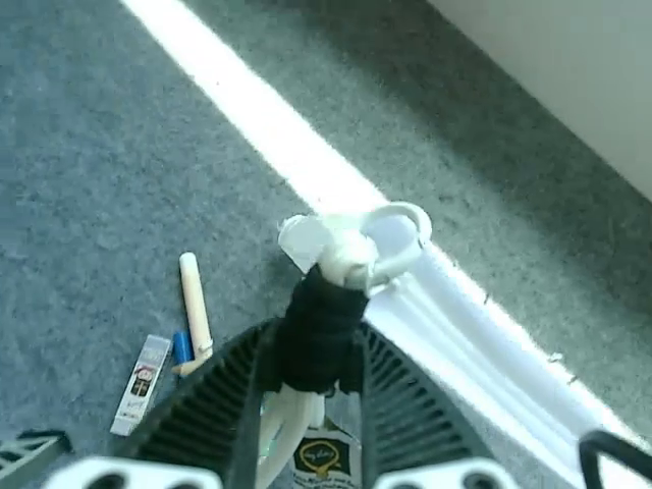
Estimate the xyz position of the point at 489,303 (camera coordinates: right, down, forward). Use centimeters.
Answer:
(11.9, 4.6, 36.2)

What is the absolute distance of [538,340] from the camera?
1.180ft

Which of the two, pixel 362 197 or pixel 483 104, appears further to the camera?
pixel 483 104

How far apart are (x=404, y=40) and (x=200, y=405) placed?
40.3 centimetres

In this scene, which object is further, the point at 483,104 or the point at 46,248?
the point at 483,104

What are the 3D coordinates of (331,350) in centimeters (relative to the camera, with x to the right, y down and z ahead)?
(-0.2, 2.7, 11.5)

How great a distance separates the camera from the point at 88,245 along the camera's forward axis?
32.3 cm

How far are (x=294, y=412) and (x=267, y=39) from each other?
35.2 centimetres

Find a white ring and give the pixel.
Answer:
(400, 232)

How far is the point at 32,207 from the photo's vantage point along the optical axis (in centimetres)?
32.4

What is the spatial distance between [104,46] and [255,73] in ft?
0.392

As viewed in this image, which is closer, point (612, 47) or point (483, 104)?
point (612, 47)

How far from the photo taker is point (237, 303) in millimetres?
329

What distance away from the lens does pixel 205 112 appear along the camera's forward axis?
367mm

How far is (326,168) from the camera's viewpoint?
0.371m

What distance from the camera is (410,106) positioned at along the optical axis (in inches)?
15.77

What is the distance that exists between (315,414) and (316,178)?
0.259 metres

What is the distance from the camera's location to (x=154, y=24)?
1.250ft
